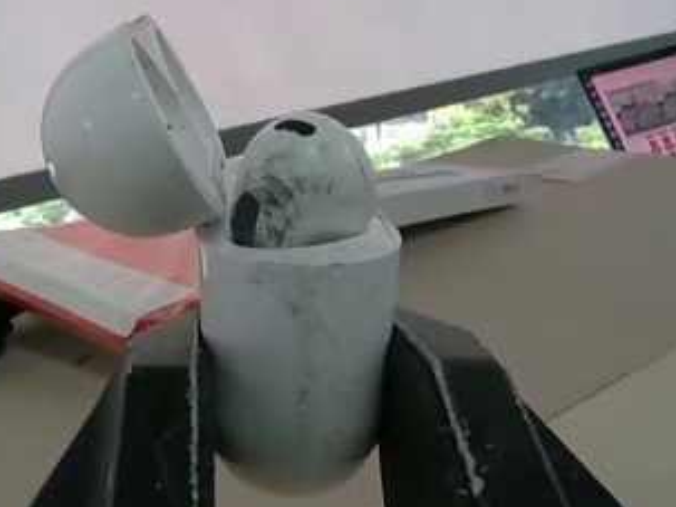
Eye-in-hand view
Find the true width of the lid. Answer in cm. 1.7
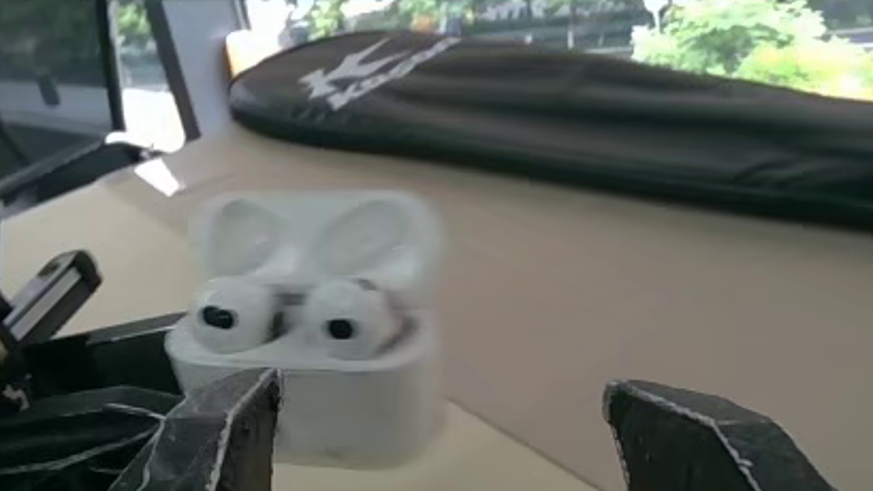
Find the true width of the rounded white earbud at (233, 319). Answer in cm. 1.8
